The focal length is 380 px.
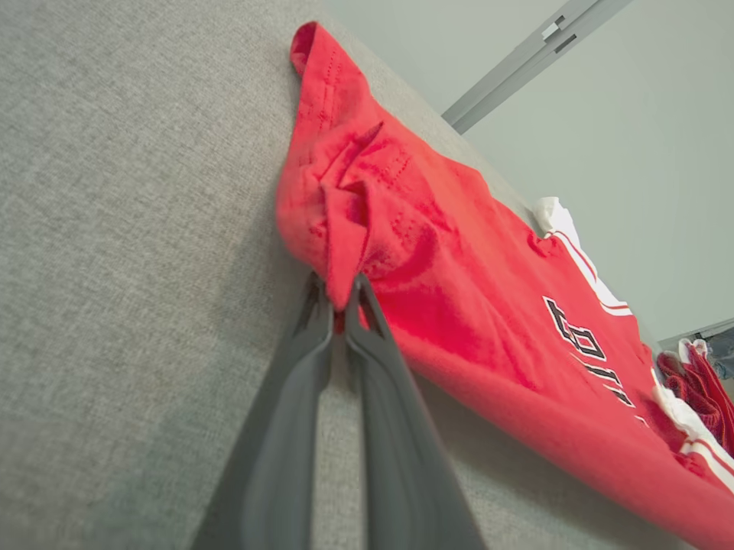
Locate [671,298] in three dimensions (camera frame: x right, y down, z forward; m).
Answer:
(0.775, 0.059, 1.026)

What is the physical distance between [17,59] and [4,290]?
0.249 ft

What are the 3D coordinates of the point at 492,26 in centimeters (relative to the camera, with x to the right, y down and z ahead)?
(19.4, -38.4, 57.8)

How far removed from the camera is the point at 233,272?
4.74 inches

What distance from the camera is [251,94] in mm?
164

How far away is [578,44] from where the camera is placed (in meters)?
0.602

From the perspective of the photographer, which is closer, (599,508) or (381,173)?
(381,173)

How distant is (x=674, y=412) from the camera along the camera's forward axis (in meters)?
0.288

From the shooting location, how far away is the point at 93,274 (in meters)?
0.092

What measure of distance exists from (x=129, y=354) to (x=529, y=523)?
0.180 meters

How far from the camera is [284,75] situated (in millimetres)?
191

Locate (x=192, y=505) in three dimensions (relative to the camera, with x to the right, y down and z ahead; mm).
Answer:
(-44, 58, 90)

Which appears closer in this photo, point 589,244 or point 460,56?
point 460,56

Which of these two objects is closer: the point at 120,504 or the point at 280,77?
the point at 120,504

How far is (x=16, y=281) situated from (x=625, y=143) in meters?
0.885

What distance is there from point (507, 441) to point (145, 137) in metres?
0.202

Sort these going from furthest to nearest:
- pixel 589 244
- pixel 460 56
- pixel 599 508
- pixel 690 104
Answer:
pixel 589 244
pixel 690 104
pixel 460 56
pixel 599 508

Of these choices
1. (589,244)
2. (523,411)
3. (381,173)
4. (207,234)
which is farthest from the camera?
(589,244)

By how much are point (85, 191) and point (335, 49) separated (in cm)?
16.0

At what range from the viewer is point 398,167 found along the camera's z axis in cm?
18.7

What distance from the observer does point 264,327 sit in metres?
0.121

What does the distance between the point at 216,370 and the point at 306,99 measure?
14.0cm

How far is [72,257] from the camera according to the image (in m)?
0.089
